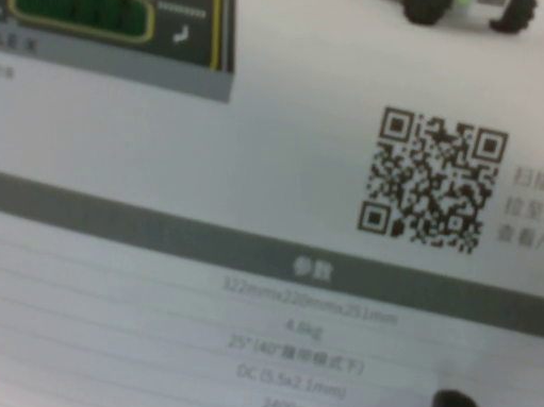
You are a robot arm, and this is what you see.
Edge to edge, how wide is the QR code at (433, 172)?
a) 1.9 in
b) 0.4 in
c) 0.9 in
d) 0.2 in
c
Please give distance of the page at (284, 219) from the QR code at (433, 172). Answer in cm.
2.9 cm
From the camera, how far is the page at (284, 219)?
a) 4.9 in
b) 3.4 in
a
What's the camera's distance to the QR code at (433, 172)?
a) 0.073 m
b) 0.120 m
b
